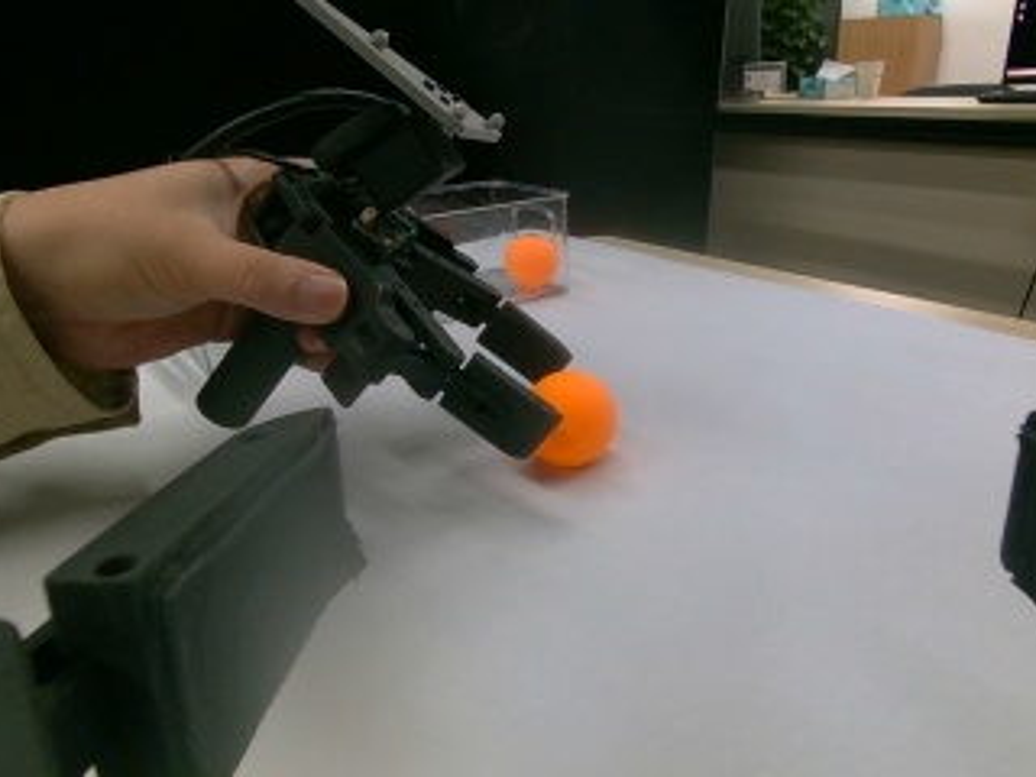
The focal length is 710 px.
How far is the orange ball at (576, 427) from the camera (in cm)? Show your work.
True span ≈ 3.8 cm
Opposite edges: (576, 370), (576, 464)
Apparent span = 464 - 370 = 94 px
Distance = focal length * true span / apparent span = 710 * 3.8 / 94 = 28.7 cm
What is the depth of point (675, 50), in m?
1.081
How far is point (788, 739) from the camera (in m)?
0.173
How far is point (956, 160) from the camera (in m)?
1.453
